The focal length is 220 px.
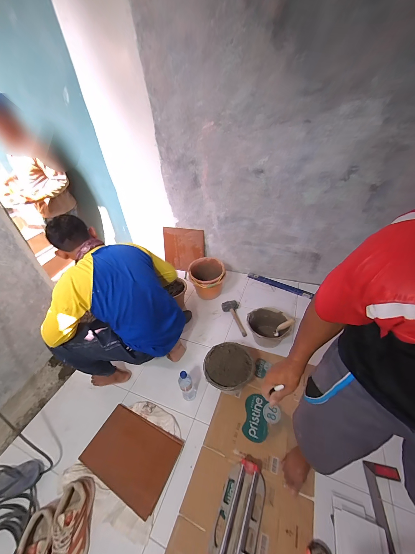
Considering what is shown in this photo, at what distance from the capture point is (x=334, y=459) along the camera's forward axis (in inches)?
22.42

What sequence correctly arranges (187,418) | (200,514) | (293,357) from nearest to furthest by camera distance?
(293,357), (200,514), (187,418)

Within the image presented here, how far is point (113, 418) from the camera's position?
1043 mm

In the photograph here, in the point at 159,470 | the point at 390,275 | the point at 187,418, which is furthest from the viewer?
the point at 187,418

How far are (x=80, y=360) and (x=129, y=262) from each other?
0.50 metres

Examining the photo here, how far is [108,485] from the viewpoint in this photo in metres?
0.89

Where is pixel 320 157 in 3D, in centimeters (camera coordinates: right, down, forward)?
(65.2, -69.0, 125.8)

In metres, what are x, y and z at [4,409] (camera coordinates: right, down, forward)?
(-1.180, 0.766, 1.262)

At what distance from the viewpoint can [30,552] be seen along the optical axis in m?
0.71

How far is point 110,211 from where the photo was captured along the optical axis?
2.14m

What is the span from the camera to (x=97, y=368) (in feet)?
3.49

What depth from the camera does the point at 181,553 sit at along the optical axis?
0.74m

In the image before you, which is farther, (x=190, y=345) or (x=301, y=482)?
(x=190, y=345)

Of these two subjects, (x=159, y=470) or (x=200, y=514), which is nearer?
(x=200, y=514)

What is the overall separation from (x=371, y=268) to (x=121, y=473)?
1.18m

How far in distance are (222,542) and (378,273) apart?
106.9 centimetres

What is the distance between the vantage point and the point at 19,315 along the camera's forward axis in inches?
48.76

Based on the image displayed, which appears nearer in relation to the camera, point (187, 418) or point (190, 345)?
point (187, 418)

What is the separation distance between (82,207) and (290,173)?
188.9 cm

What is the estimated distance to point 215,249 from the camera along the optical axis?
1.89 m

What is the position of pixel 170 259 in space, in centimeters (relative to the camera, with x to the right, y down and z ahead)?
(-34.9, -17.0, 206.6)

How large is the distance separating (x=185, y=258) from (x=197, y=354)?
3.007 feet

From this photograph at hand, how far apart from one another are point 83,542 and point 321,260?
1.85 meters
